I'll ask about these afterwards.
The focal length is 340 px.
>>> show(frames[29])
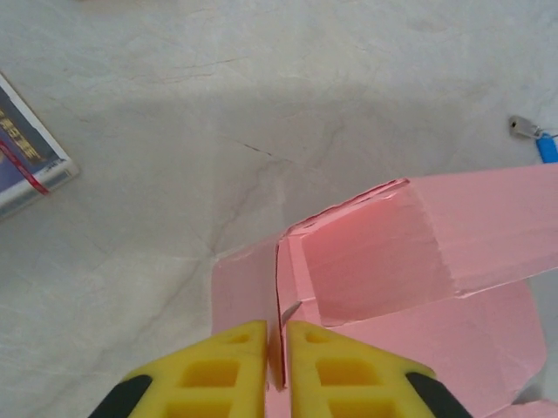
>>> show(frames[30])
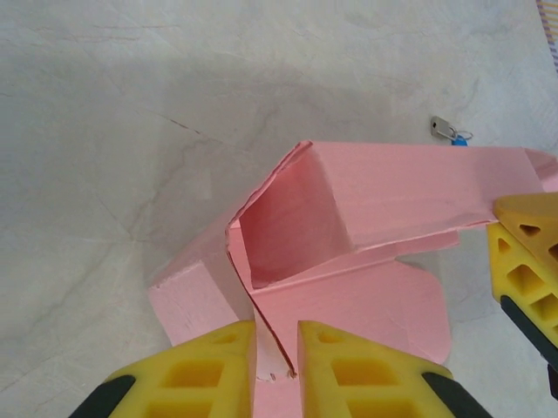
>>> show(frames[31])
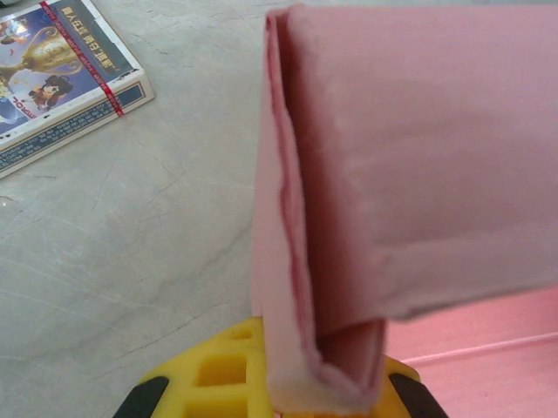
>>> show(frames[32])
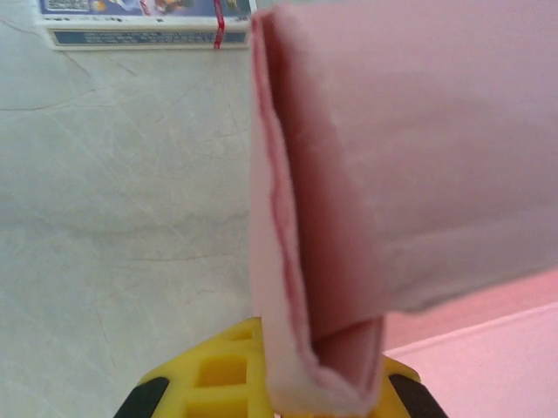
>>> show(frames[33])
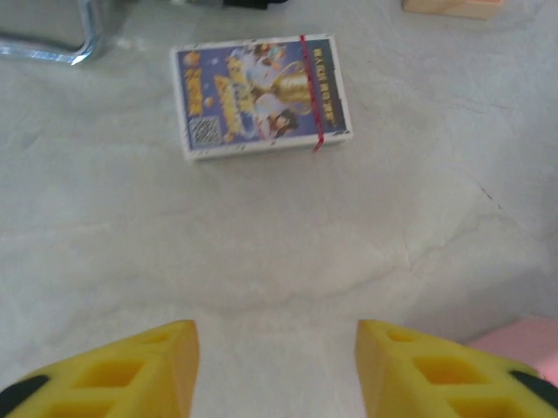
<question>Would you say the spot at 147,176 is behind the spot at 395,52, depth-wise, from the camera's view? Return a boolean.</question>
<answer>False</answer>
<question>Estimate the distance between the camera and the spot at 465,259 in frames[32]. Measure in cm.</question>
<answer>12.2</answer>
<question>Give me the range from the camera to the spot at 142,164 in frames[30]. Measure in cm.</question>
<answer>17.9</answer>
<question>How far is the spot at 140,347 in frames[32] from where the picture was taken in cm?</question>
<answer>13.6</answer>
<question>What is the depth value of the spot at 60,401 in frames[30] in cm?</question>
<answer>14.6</answer>
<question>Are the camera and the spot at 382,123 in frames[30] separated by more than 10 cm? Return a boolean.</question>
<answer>True</answer>
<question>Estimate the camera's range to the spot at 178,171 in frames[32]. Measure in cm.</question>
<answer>15.0</answer>
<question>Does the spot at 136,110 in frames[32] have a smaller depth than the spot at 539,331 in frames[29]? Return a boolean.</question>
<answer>True</answer>
